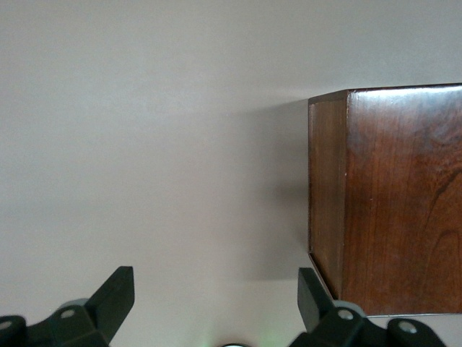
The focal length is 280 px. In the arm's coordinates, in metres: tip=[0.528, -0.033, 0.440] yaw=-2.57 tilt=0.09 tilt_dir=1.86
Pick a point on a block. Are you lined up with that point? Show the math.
Block: at (385, 144)
Spot straight below the gripper: (233, 170)
Offset right in the image ≈ 0.212 m
Offset up in the image ≈ 0.062 m
Image right, in the arm's axes = (cos(yaw), sin(yaw)) = (cos(-2.57), sin(-2.57)) = (-0.841, -0.541)
Image up, in the arm's axes = (-sin(yaw), cos(yaw)) = (0.541, -0.841)
Move = offset right · image right + offset up · image up = 0.212 · (-0.841, -0.541) + 0.062 · (0.541, -0.841) = (-0.145, -0.167) m
Goal = tip + move = (0.528, -0.033) + (-0.145, -0.167) = (0.383, -0.200) m
Distance to move = √((-0.145)² + (-0.167)²) = 0.221 m
Lined up (within 0.02 m)? 0.221 ≥ 0.02, so no
